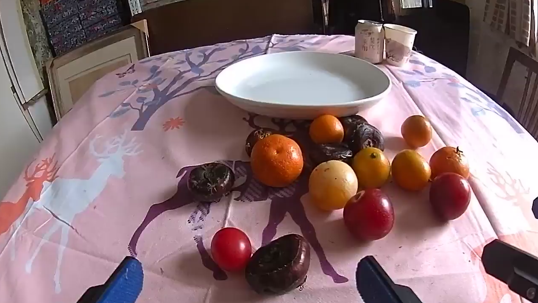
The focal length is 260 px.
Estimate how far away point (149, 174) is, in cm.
27.4
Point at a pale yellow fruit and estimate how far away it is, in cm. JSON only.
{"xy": [332, 185], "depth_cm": 19.3}
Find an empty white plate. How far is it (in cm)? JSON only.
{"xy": [303, 83], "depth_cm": 38.7}
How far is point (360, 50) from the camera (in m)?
0.458
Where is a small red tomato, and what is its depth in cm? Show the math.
Position in the image: (231, 249)
Edge pixels: (220, 268), (241, 230)
Size in the image = √((241 - 220)² + (268 - 230)²) = 43 px
Actual size ≈ 3.0 cm
Distance from the camera = focal length · actual size / size in the image = 260 · 3.0 / 43 = 18.1 cm
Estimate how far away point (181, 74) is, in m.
0.501
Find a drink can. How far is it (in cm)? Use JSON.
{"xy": [370, 41], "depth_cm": 43.1}
